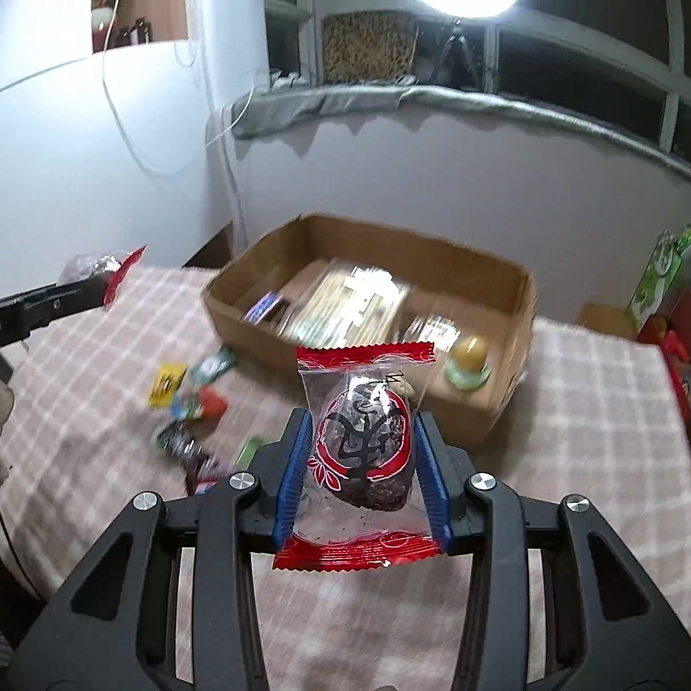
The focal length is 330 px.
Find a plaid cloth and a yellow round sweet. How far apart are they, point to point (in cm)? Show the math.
Plaid cloth: pixel (590, 423), depth ~ 21.9 cm
Yellow round sweet: pixel (469, 351), depth ~ 25.2 cm
Gap in the image plane ~ 12.5 cm
Depth gap = 25.2 - 21.9 = 3.3 cm
Distance = sqrt(gap in the image plane**2 + depth gap**2) = sqrt(12.5**2 + 3.3**2) = 12.9 cm
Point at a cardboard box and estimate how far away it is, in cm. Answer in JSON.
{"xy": [487, 293], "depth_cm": 30.6}
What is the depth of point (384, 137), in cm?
58.7
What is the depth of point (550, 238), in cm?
62.9
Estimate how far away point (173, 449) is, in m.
0.214
